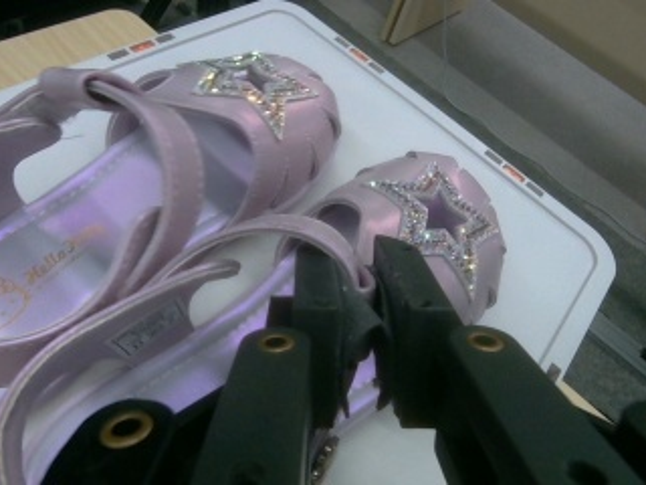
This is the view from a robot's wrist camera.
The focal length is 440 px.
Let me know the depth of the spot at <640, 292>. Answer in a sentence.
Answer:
Relative to the camera, the spot at <640, 292> sits at a depth of 1.56 m.
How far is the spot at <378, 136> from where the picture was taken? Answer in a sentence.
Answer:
Looking through the camera, the spot at <378, 136> is about 0.22 m away.
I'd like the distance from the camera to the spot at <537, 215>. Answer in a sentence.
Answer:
In camera coordinates, the spot at <537, 215> has a depth of 0.22 m.
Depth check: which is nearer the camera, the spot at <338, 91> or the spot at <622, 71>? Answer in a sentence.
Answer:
In the depth comparison of the spot at <338, 91> and the spot at <622, 71>, the closer one is the spot at <338, 91>.
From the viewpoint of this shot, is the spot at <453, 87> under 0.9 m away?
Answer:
no
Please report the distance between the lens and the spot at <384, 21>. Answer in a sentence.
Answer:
Along the camera's viewing axis, the spot at <384, 21> is 2.01 m out.
